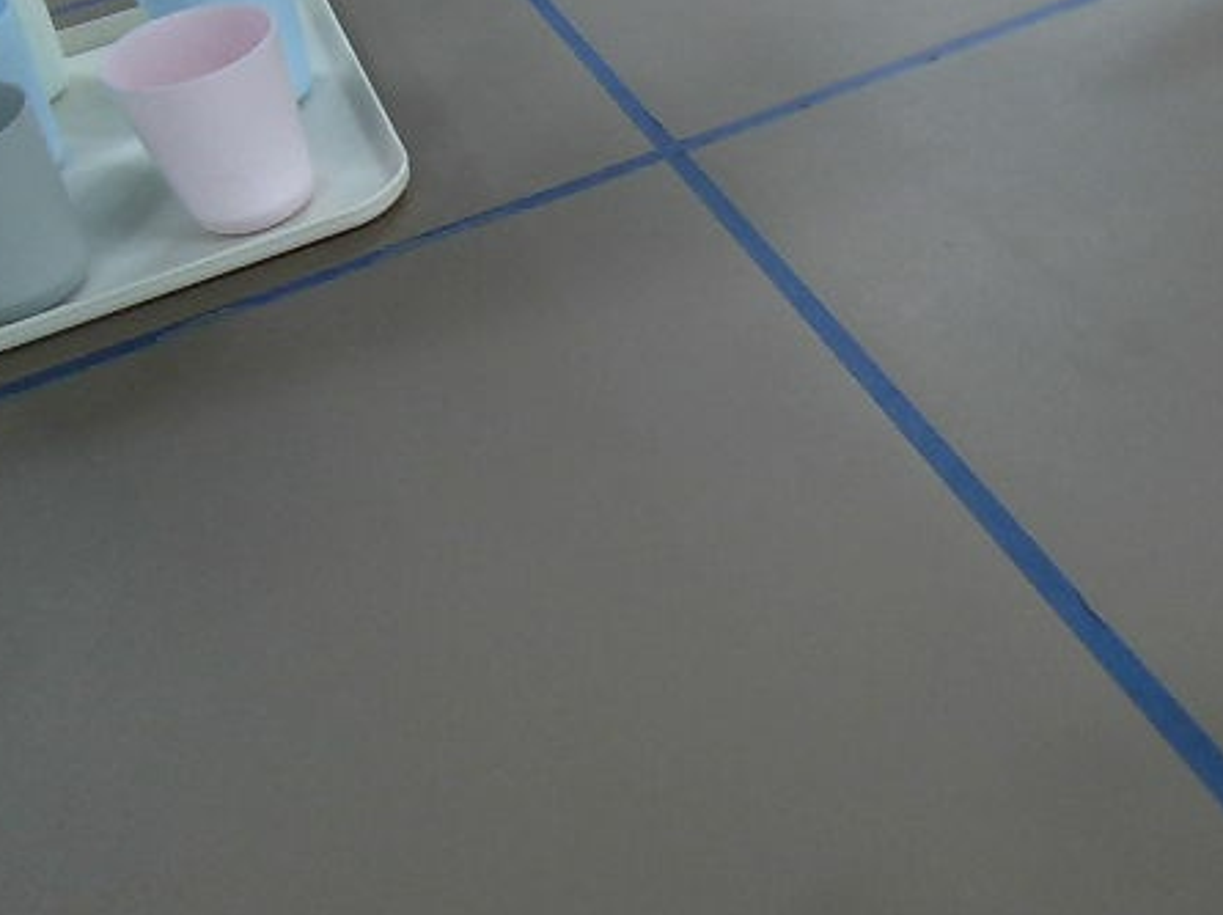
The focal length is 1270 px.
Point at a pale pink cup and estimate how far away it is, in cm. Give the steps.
Position in the image: (202, 86)
Edge pixels: (176, 12), (243, 233)
Size in the image = √((243 − 176)² + (233 − 12)²) = 231 px
Real size ≈ 10.4 cm
Depth = focal length × real size / size in the image = 1270 × 10.4 / 231 = 57.2 cm
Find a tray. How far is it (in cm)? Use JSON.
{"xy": [152, 251], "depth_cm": 58.0}
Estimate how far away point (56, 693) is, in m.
0.40
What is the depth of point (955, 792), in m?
0.33
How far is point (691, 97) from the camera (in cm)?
62.3
